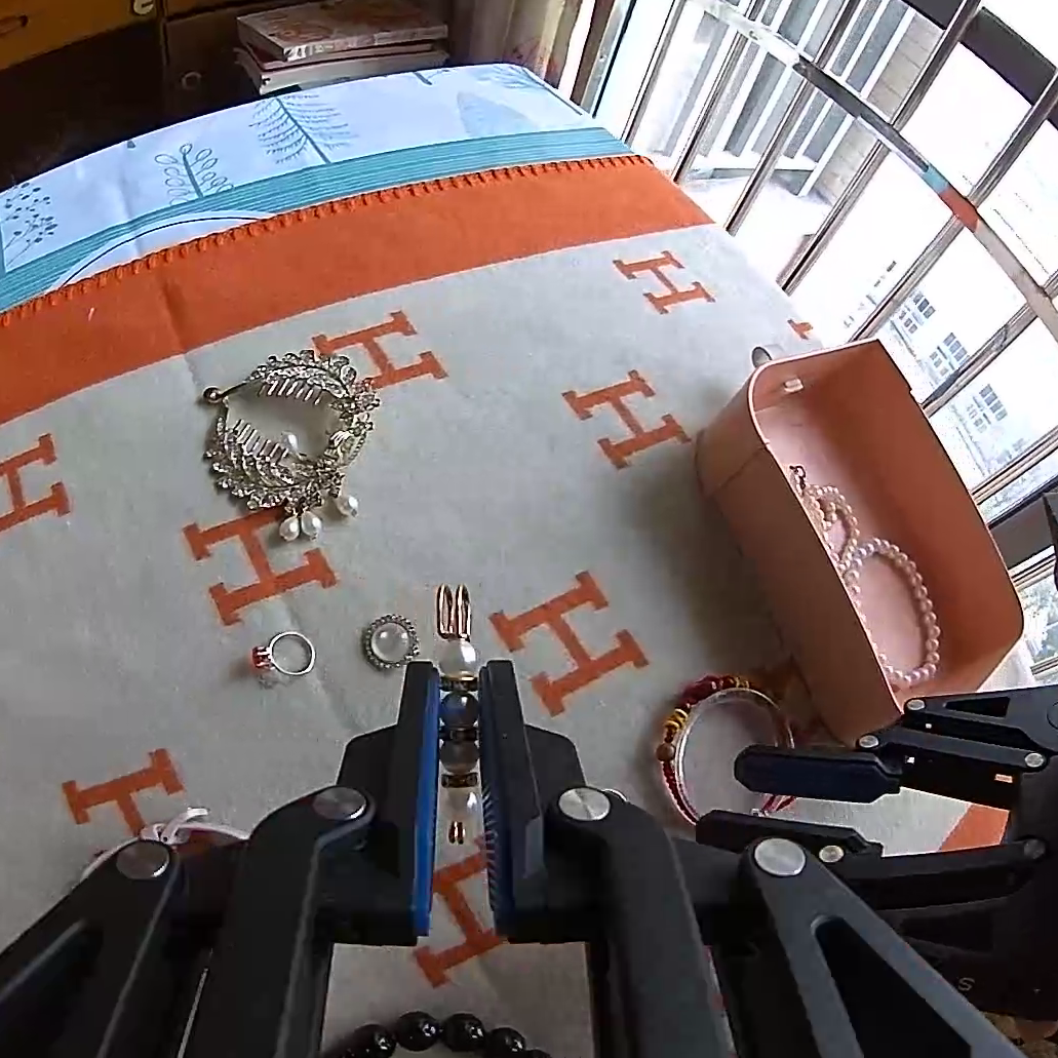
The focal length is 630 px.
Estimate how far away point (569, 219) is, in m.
0.34
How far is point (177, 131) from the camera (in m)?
0.34
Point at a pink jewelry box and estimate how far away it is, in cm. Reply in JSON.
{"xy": [839, 414], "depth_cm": 29.8}
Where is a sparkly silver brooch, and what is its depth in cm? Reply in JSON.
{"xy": [270, 473], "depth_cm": 24.2}
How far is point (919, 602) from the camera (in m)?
0.26
